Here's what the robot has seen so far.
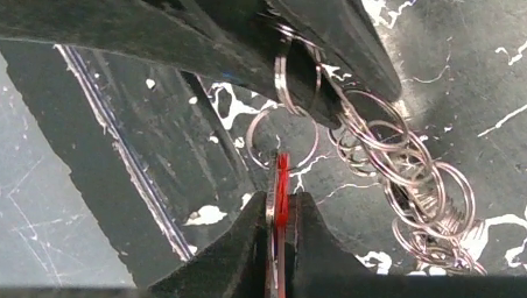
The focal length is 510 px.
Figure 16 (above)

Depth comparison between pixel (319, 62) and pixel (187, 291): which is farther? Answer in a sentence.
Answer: Pixel (319, 62) is further.
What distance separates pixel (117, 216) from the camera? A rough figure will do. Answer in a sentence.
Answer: I'd estimate 356 millimetres.
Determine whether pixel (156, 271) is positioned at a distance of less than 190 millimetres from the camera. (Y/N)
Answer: N
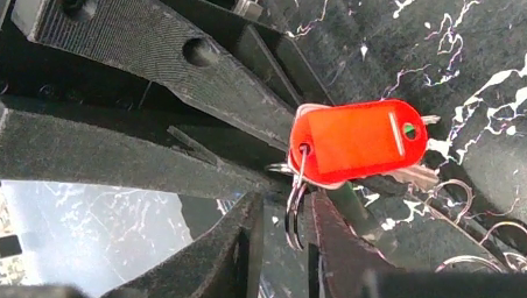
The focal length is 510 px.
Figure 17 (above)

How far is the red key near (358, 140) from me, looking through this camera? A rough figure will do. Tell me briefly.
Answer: Roughly 152 millimetres.
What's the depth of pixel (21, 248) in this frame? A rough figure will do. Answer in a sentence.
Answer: I'd estimate 738 millimetres.
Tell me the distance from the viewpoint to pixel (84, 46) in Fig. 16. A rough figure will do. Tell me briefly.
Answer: Depth: 102 millimetres.
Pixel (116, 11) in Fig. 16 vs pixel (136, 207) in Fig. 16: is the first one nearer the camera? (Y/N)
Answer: Y
